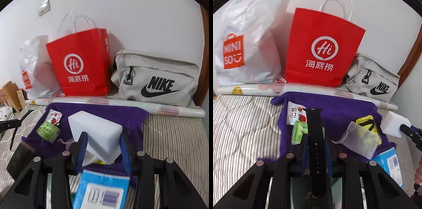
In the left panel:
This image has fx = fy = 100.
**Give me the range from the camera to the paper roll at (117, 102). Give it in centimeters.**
The depth is 32.1 cm.

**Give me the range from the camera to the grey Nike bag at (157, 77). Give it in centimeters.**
The depth is 27.3 cm.

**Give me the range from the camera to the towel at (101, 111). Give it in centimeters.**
The depth is 31.9 cm.

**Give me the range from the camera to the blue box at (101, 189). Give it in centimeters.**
The depth is 12.1 cm.

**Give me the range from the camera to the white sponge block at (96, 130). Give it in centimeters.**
The depth is 11.2 cm.

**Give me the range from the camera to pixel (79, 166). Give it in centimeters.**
The depth is 6.7 cm.

